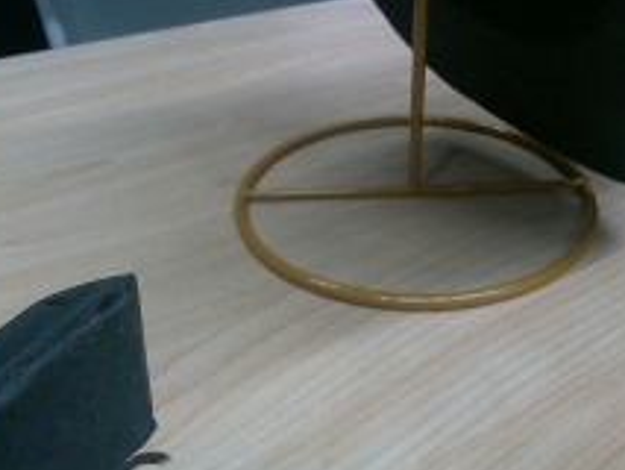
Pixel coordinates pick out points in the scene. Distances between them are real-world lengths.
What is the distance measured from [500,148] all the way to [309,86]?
137mm

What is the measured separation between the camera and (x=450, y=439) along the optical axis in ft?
0.57

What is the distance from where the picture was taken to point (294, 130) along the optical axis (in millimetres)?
352

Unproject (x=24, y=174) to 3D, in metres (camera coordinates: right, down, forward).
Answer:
(-0.138, -0.028, 0.329)

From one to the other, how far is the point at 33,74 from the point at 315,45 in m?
0.19

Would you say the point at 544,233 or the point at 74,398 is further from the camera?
the point at 544,233

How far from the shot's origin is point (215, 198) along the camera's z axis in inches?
11.72

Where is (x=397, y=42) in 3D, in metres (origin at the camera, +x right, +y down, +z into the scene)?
(0.063, -0.139, 0.467)

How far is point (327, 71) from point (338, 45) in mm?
53

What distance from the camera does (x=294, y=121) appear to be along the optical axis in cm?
36.2

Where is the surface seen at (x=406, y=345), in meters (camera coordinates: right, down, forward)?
(0.032, 0.037, 0.208)

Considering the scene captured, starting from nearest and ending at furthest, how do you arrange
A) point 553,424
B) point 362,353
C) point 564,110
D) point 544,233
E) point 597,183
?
point 553,424 < point 362,353 < point 564,110 < point 544,233 < point 597,183

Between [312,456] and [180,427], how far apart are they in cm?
4.1

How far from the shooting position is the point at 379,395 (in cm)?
19.1

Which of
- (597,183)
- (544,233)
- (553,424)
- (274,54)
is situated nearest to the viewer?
(553,424)

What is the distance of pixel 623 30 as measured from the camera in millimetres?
178

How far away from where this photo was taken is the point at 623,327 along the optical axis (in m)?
0.21

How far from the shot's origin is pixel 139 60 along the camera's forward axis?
1.511 feet

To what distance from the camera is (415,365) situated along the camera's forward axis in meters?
0.20

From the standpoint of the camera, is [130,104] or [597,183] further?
[130,104]

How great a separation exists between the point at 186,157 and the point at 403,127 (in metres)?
0.12

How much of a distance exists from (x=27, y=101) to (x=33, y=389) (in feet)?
1.25
